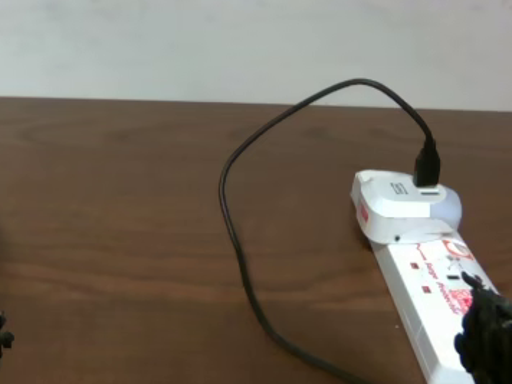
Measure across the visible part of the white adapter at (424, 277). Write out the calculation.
Actual size ≈ 6.1 cm
Endpoints: (390, 293), (473, 257)
Apparent size = √((473 - 390)² + (293 - 257)²) = 90 px
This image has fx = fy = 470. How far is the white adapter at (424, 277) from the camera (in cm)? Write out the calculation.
Depth = focal length × actual size / apparent size = 470 × 6.1 / 90 = 31.9 cm
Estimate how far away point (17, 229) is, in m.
0.383
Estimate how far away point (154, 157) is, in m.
0.484
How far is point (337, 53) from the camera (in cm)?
56.6
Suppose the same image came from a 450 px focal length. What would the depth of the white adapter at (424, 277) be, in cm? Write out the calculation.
Depth = focal length × actual size / apparent size = 450 × 6.1 / 90 = 30.5 cm
